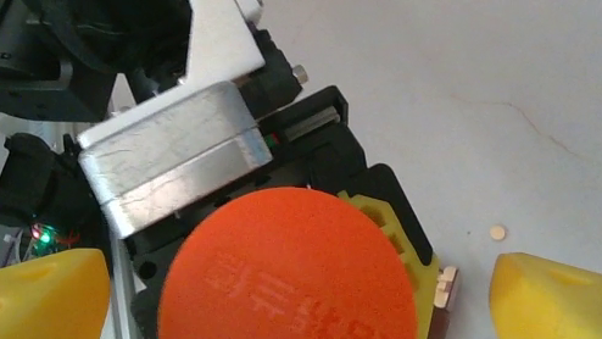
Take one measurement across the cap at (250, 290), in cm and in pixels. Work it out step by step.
Actual size ≈ 4.4 cm
Edge pixels: (162, 290), (412, 290)
Size in the image = 412 - 162 = 250 px
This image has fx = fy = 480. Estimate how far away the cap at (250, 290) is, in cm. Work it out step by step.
Distance from the camera = focal length × actual size / size in the image = 480 × 4.4 / 250 = 8.4 cm
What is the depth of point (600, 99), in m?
0.392
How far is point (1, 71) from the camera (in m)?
0.196
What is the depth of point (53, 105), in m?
0.210
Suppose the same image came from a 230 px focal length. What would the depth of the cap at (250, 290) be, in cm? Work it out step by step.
Distance from the camera = focal length × actual size / size in the image = 230 × 4.4 / 250 = 4.0 cm
